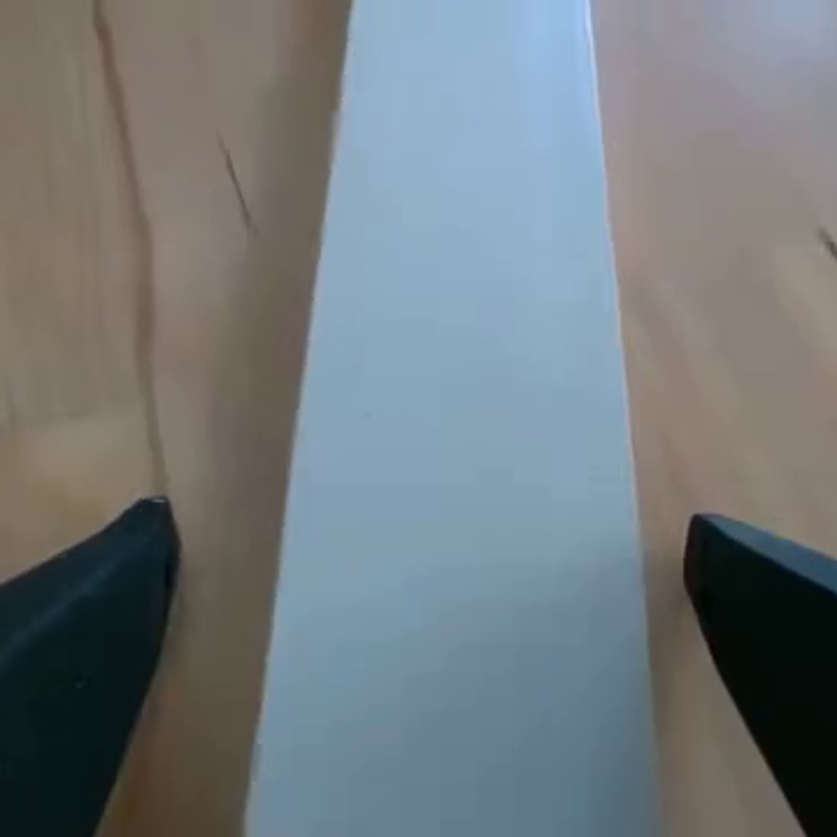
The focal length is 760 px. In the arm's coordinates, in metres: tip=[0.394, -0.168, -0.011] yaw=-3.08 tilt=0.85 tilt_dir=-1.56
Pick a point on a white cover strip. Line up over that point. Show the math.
White cover strip: pixel (461, 442)
Where the gripper would land: (438, 549)
Offset right in the image ≈ 0.003 m
Offset up in the image ≈ 0.014 m
Image right, in the arm's axes = (cos(yaw), sin(yaw)) = (cos(-3.08), sin(-3.08)) = (-0.998, -0.062)
Image up, in the arm's axes = (-sin(yaw), cos(yaw)) = (0.062, -0.998)
Move = offset right × image right + offset up × image up = 0.003 × (-0.998, -0.062) + 0.014 × (0.062, -0.998) = (-0.002, -0.014) m
New position = tip + move = (0.394, -0.168) + (-0.002, -0.014) = (0.392, -0.182) m
Length of the move = √((-0.002)² + (-0.014)²) = 0.014 m
Lined up already (within 0.02 m)? 0.014 < 0.02, so yes
